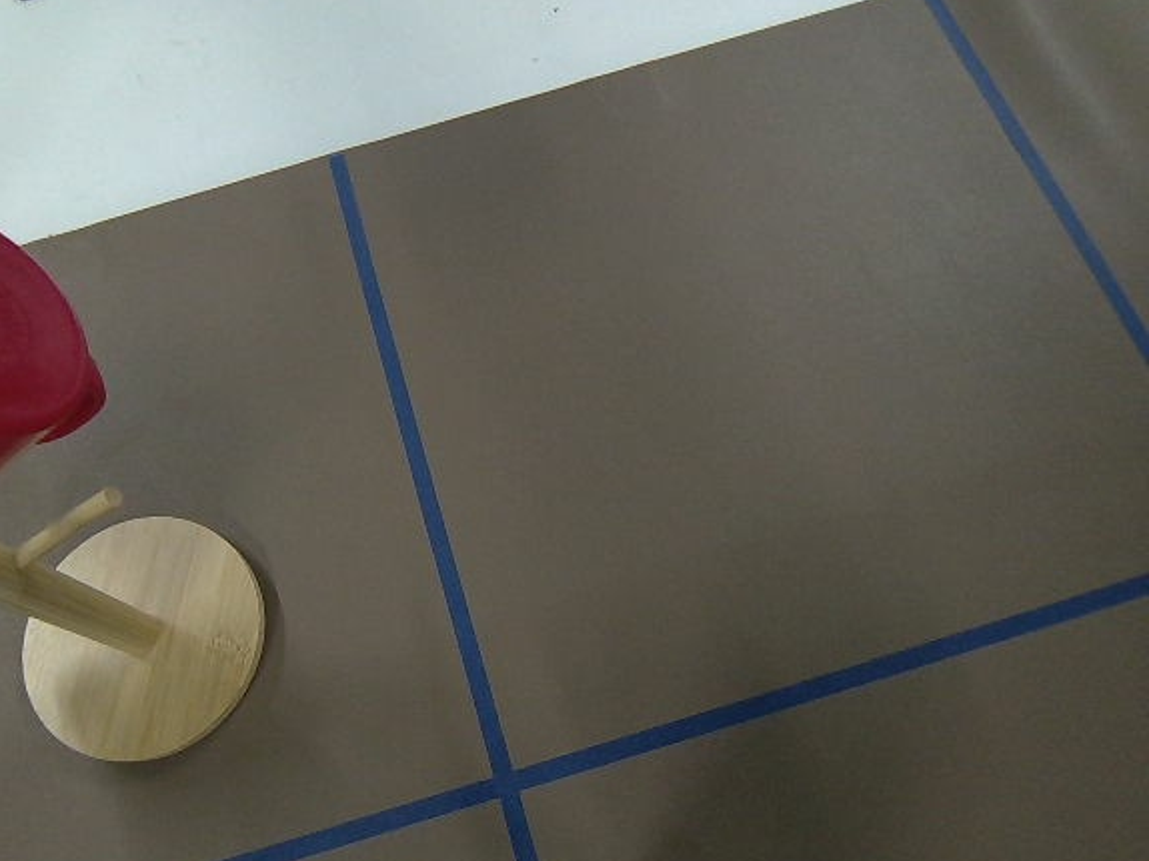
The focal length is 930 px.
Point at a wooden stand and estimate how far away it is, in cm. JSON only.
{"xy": [163, 599], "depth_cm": 48.7}
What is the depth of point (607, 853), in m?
0.439
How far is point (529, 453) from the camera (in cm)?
51.0
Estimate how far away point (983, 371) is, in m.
0.503
